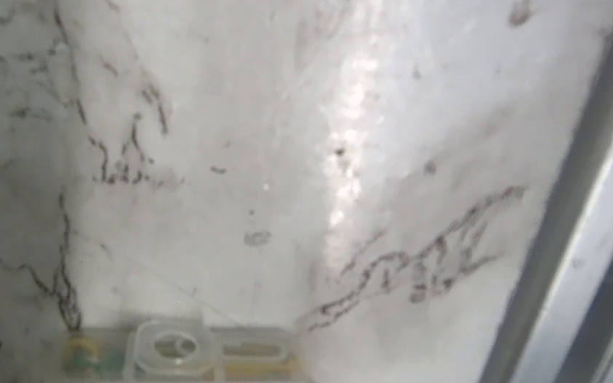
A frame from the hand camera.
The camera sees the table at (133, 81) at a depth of 7.3 centimeters.
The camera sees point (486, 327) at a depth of 10.6 centimeters.
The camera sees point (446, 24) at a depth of 8.3 centimeters.
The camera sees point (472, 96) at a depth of 8.8 centimeters.
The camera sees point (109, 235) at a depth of 8.0 centimeters.
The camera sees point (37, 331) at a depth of 8.2 centimeters.
